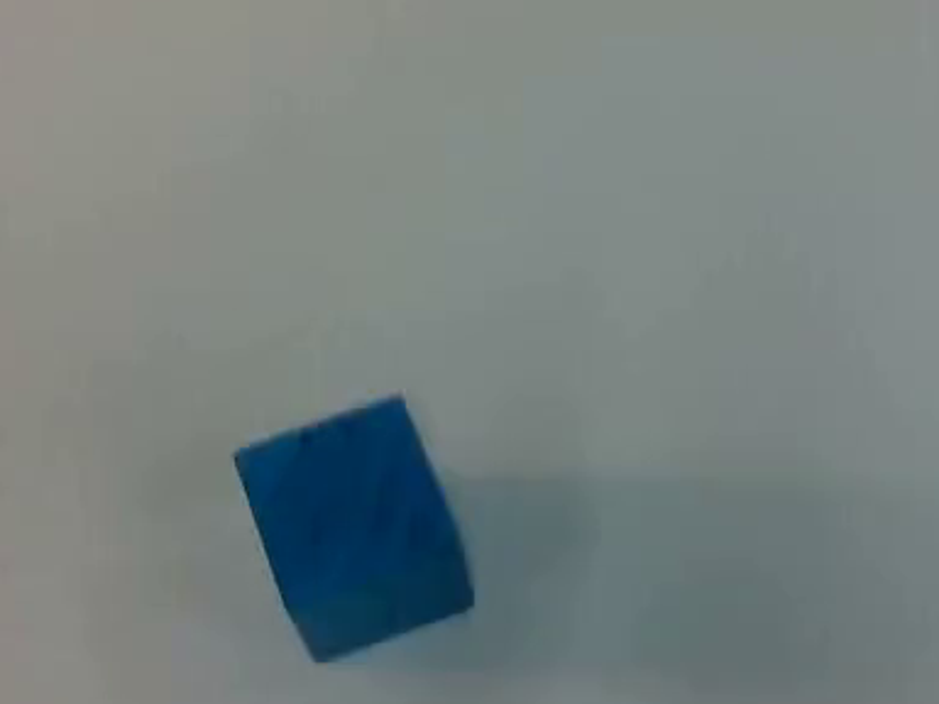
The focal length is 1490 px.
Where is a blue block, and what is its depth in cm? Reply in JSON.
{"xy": [363, 546], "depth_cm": 38.4}
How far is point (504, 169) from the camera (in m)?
0.496
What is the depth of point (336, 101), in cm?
51.1
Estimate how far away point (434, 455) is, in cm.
45.1
